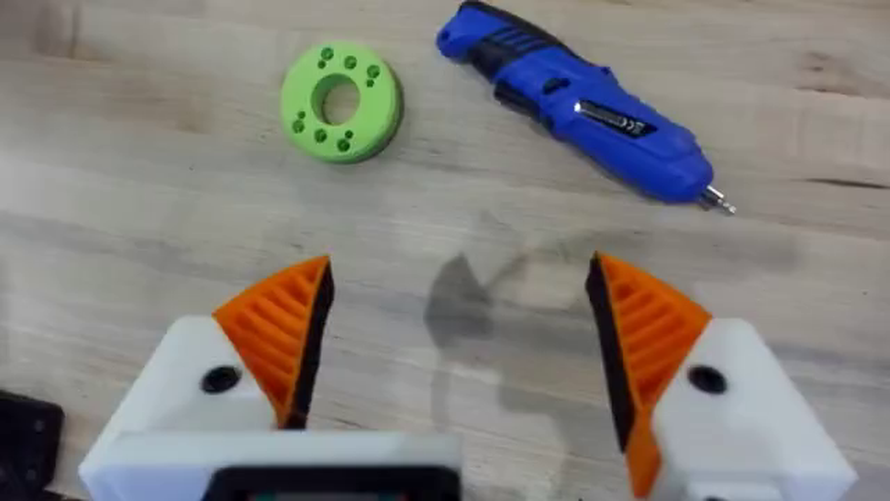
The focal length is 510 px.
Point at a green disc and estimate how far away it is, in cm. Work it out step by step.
Location: (335, 63)
Edge pixels: (281, 102), (401, 102)
Span in pixels = 401 − 281 = 120 px
True span ≈ 9.0 cm
Distance from the camera = focal length × true span / span in pixels = 510 × 9.0 / 120 = 38.2 cm
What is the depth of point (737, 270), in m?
0.345
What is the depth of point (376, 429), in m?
0.384
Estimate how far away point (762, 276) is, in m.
0.343
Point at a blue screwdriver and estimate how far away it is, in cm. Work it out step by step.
Location: (561, 89)
Edge pixels: (573, 144), (615, 78)
Span in pixels = √((615 − 573)² + (144 − 78)²) = 78 px
True span ≈ 4.9 cm
Distance from the camera = focal length × true span / span in pixels = 510 × 4.9 / 78 = 32.0 cm
